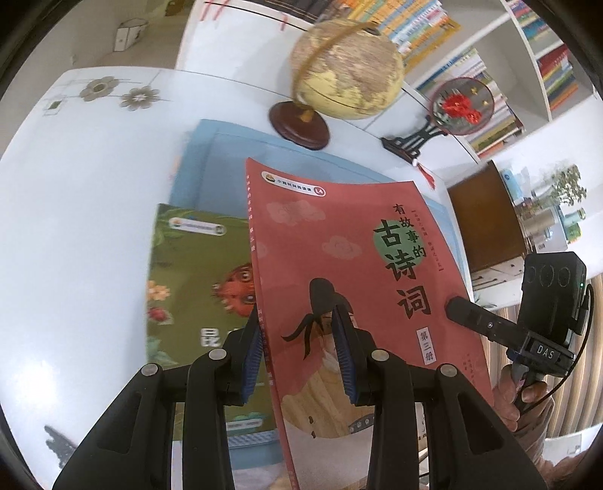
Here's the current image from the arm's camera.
Question: Estimate how far from the lens the spot at (152, 288) is.
A) 165 millimetres B) 629 millimetres C) 322 millimetres
Answer: A

Question: What is the distance between the camera and the spot at (117, 193)?
A) 128 millimetres B) 43 millimetres C) 74 millimetres D) 221 millimetres
Answer: D

Question: Is the camera closer to the spot at (328, 315) than to the spot at (288, 179)?
A) Yes B) No
Answer: A

Question: How far away from the viewer does the spot at (122, 288) sit?
A) 96 millimetres B) 198 millimetres C) 138 millimetres
Answer: B

Question: depth from camera for the spot at (466, 285)
A) 583 millimetres B) 1005 millimetres
Answer: A

